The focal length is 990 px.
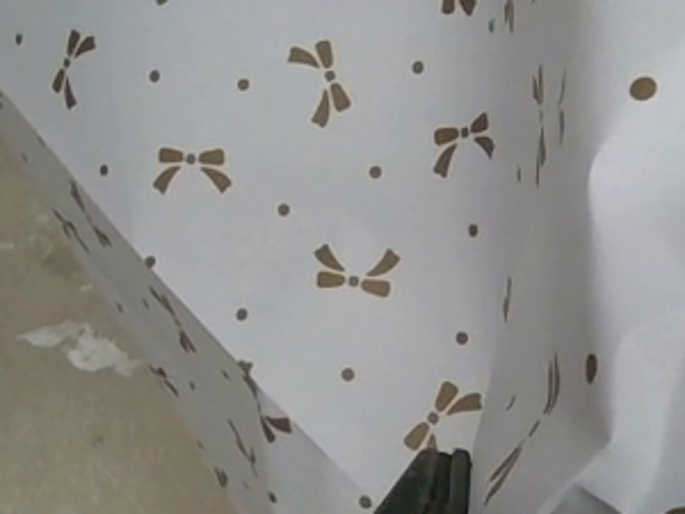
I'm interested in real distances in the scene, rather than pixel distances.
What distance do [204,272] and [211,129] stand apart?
3.3 centimetres

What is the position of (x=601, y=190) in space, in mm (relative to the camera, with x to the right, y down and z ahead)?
(32, -8, 118)

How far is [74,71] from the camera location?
0.820ft

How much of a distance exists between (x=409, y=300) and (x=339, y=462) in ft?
0.114

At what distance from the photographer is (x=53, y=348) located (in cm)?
37.1

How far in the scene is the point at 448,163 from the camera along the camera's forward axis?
0.651 feet

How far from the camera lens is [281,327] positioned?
0.681ft

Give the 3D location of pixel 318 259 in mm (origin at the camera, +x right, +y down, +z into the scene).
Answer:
(-4, 1, 209)

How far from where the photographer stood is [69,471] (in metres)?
0.362

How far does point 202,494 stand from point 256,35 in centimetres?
19.1

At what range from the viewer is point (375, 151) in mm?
209

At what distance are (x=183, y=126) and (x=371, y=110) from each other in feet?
0.147

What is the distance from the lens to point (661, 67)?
0.406ft

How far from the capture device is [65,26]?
254mm

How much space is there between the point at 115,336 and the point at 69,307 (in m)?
0.019

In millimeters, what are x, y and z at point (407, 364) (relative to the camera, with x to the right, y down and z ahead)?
(13, 21, 194)

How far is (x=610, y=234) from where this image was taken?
0.115 meters
